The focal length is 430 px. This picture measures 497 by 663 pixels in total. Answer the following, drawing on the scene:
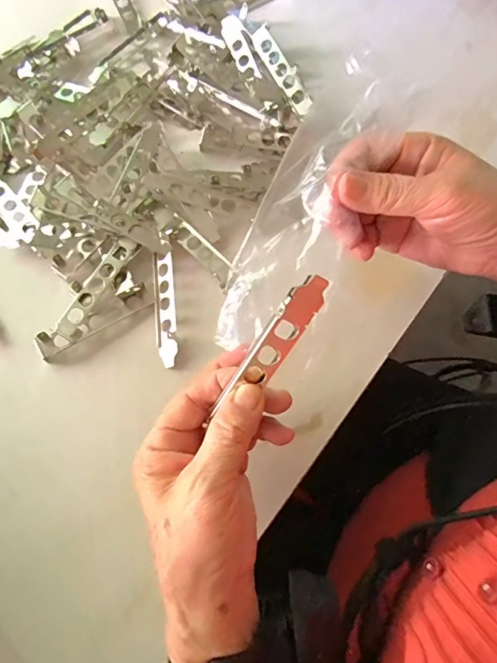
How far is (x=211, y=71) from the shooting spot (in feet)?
1.410

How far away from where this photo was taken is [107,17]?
0.453 meters

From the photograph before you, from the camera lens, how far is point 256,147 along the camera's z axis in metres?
0.410

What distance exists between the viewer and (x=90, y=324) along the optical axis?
1.183 ft

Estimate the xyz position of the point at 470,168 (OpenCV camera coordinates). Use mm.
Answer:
(132, -97, 254)

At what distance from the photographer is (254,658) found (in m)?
0.236

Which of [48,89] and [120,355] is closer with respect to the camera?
[120,355]

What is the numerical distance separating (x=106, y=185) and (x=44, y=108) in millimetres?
125

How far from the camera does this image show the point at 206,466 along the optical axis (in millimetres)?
226

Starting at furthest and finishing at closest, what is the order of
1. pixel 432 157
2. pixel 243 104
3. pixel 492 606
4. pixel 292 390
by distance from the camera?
1. pixel 243 104
2. pixel 292 390
3. pixel 432 157
4. pixel 492 606

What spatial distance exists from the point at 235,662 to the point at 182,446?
0.384 feet

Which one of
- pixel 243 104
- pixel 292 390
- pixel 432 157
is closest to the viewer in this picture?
pixel 432 157

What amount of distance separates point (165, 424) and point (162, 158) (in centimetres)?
25.7

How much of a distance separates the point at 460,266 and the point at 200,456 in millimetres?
216

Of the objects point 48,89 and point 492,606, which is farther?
point 48,89

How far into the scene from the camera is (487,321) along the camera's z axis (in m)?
0.330

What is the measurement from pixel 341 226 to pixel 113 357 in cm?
21.5

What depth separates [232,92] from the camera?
1.389 feet

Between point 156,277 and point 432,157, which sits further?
point 156,277

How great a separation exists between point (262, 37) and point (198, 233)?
22.4 centimetres

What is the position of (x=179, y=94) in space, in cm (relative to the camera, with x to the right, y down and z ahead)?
(-7.0, -23.8, 42.9)

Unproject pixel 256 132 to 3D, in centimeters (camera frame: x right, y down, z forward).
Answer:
(0.8, -19.2, 41.2)

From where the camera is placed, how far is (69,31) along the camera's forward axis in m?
0.449
